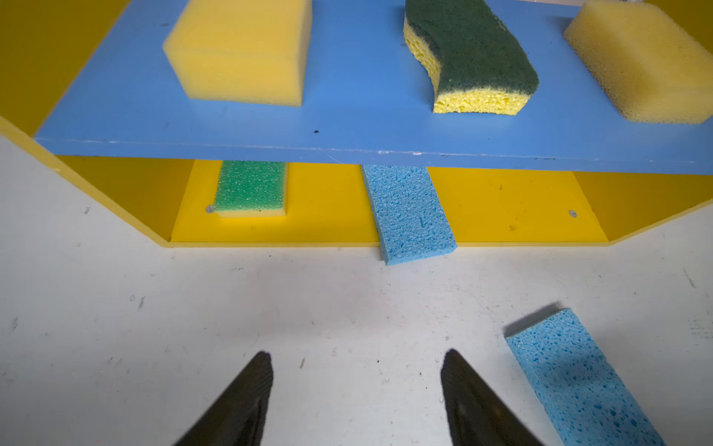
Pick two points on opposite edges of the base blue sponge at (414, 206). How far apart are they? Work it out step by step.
True size ≈ 7.8 cm
Opposite edges: (373, 217), (439, 200)
Apparent size = √((439 − 373)² + (217 − 200)²) = 68 px
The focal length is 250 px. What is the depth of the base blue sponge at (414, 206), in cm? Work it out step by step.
Distance from the camera = focal length × true size ÷ apparent size = 250 × 7.8 ÷ 68 = 28.7 cm
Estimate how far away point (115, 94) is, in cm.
15.2
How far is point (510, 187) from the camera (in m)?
0.317
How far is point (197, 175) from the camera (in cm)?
28.4
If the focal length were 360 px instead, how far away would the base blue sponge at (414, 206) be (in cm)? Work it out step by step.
Distance from the camera = focal length × true size ÷ apparent size = 360 × 7.8 ÷ 68 = 41.3 cm
